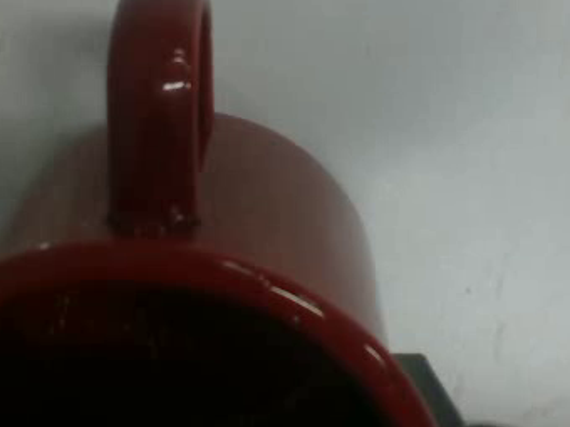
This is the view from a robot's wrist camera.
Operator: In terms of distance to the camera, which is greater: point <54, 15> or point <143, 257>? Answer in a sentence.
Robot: I'd go with point <54, 15>.
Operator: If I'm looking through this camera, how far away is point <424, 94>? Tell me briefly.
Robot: 0.222 meters, roughly.
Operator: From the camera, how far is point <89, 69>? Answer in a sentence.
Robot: The camera is 0.220 meters from point <89, 69>.
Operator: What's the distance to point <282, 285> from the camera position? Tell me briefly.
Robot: Around 0.126 meters.
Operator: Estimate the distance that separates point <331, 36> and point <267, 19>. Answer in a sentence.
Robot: It's about 0.014 meters.
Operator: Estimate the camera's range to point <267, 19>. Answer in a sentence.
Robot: The camera is 0.216 meters from point <267, 19>.
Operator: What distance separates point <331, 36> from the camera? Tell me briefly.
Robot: Maybe 0.217 meters.
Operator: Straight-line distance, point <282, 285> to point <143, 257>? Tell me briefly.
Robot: Around 0.018 meters.
